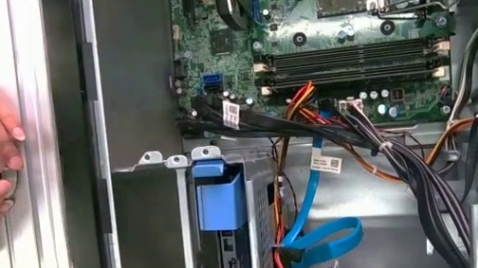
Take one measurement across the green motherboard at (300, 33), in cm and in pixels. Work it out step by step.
True span ~ 24.4 cm
Edge pixels: (173, 33), (451, 33)
Apparent span = 451 - 173 = 278 px
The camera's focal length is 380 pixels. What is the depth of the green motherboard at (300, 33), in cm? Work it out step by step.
Distance from the camera = focal length * true span / apparent span = 380 * 24.4 / 278 = 33.4 cm
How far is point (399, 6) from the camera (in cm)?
31.3
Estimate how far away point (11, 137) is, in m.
0.41
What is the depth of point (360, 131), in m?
0.28
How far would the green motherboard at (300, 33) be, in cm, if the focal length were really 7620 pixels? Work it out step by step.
Distance from the camera = focal length * true span / apparent span = 7620 * 24.4 / 278 = 668.8 cm
